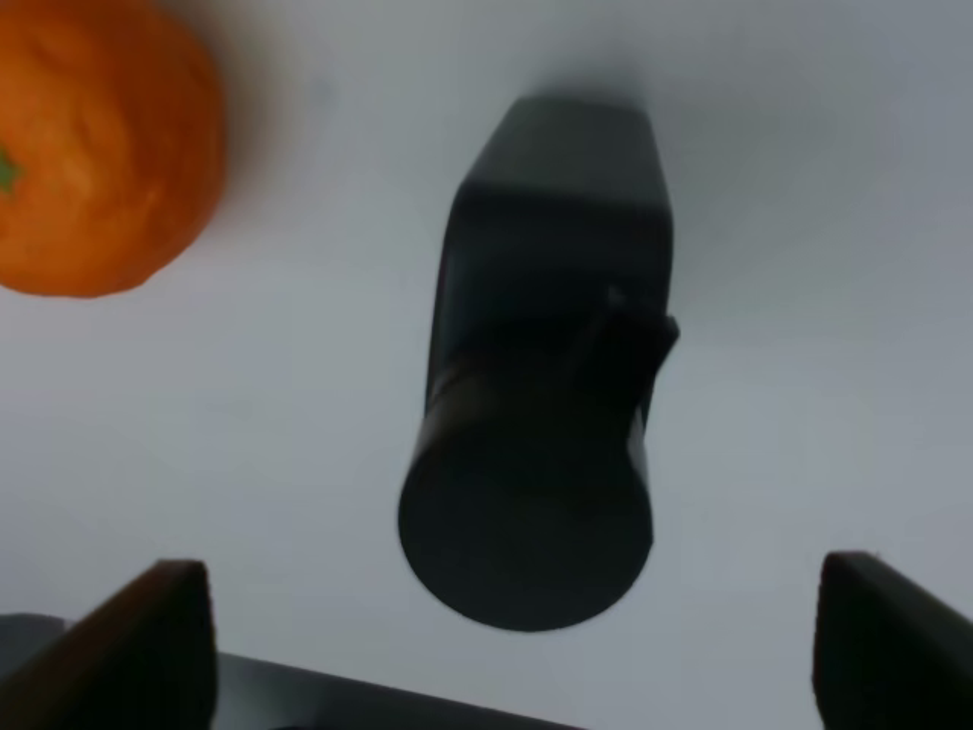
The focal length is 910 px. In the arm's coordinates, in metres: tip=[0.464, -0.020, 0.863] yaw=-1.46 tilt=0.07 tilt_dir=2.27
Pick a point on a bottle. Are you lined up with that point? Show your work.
Bottle: at (540, 365)
Where the gripper would land: (518, 603)
Gap right in the picture ≈ 0.002 m
Gap up in the picture ≈ 0.028 m
Picture right, in the arm's axes = (cos(yaw), sin(yaw)) = (cos(-1.46), sin(-1.46)) = (0.111, -0.994)
Picture up, in the arm's axes = (-sin(yaw), cos(yaw)) = (0.994, 0.111)
Move = gap right · picture right + gap up · picture up = 0.002 · (0.111, -0.994) + 0.028 · (0.994, 0.111) = (0.028, 0.001) m
New position = tip + move = (0.464, -0.020) + (0.028, 0.001) = (0.492, -0.019) m
Length of the move = √(0.028² + 0.001²) = 0.028 m
Lined up (within 0.02 m)? 0.028 ≥ 0.02, so no
